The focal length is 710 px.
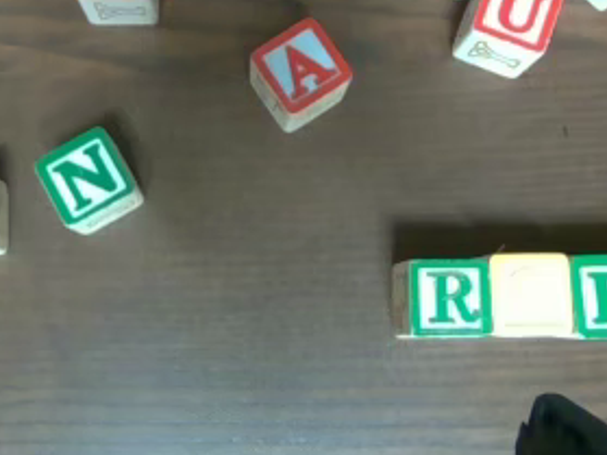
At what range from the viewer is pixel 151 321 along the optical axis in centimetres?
28.2

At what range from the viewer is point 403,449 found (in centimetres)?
28.7

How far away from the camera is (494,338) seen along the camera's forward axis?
11.60 inches

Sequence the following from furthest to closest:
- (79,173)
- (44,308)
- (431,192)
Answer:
(431,192) → (44,308) → (79,173)

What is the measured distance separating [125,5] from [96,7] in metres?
0.01

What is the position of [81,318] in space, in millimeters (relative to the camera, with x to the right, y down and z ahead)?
(-89, 36, 280)

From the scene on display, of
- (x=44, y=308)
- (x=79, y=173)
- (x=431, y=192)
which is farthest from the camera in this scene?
(x=431, y=192)

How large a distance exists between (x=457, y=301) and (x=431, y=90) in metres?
0.09

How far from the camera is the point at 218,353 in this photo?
0.930ft

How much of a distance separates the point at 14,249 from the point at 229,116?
104 mm

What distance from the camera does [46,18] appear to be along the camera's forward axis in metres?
0.29

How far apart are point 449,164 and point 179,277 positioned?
0.398ft

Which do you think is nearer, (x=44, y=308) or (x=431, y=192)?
(x=44, y=308)

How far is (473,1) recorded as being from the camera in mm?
292

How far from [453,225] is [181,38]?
139 millimetres

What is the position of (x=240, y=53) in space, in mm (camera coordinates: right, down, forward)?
(-27, -74, 298)

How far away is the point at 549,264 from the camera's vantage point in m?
0.27

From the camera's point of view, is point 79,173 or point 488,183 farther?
point 488,183

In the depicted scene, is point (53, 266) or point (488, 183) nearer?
point (53, 266)

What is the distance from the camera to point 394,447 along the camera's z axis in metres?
0.29

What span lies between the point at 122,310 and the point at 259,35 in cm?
12.9

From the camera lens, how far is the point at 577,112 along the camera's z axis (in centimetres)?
30.9

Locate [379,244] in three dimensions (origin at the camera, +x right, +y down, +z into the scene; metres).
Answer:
(0.030, 0.007, 0.294)
